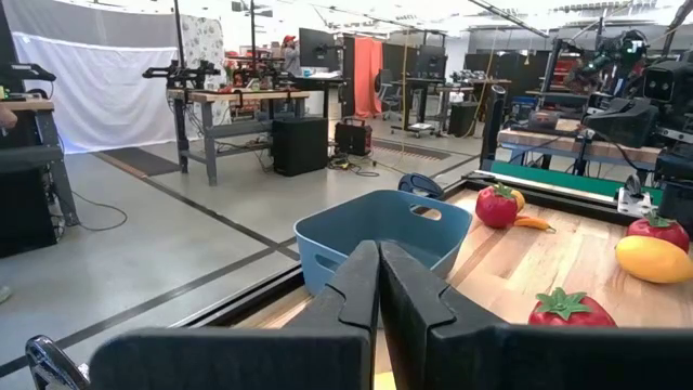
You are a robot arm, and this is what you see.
**how far r the fingers from the blue bin at (376, 217)
[centimetres] Return JSON.**
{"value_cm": 40.0}

